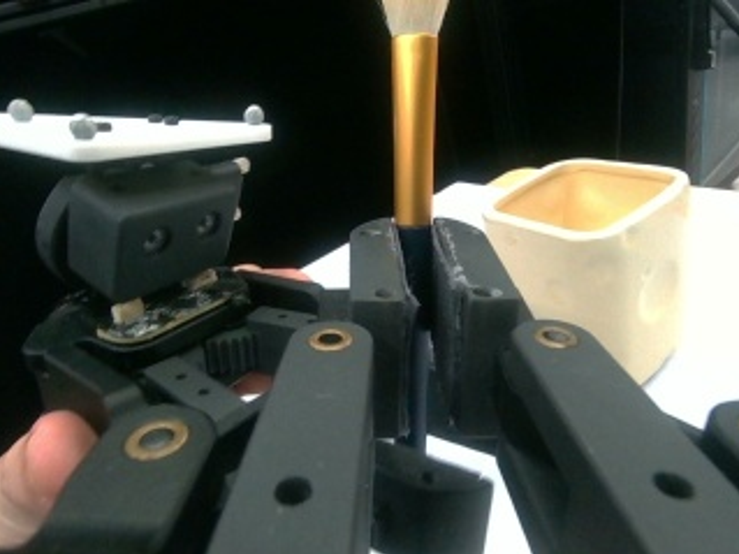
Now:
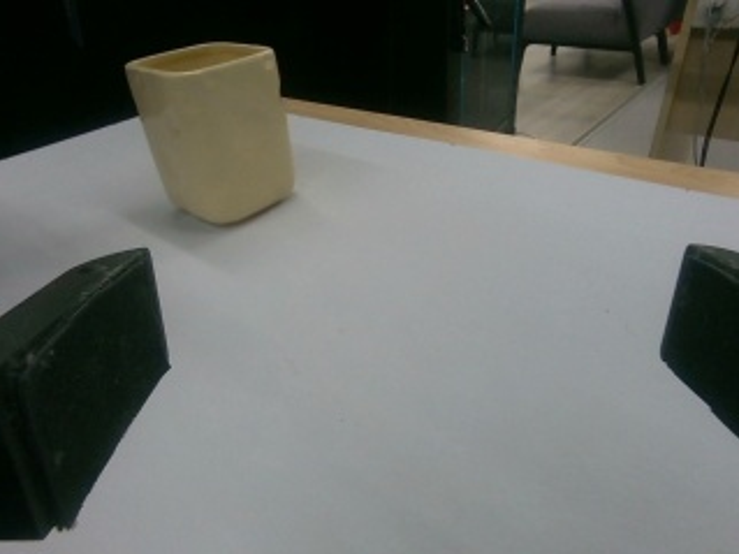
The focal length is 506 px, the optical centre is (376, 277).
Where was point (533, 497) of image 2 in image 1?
out of view
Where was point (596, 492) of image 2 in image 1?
out of view
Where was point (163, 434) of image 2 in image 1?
out of view
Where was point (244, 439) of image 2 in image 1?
out of view
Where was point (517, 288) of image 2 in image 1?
out of view
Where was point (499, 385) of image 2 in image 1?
out of view
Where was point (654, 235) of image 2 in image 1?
out of view
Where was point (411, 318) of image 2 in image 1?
out of view
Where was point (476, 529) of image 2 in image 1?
out of view
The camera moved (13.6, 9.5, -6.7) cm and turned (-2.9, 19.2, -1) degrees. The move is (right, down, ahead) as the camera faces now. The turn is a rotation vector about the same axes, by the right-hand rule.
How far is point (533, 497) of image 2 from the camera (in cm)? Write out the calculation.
Same point in image 1: out of view, so can't triangulate
Depth ≈ 18.4 cm
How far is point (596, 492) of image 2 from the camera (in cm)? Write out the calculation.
Same point in image 1: out of view, so can't triangulate
Depth ≈ 18.3 cm
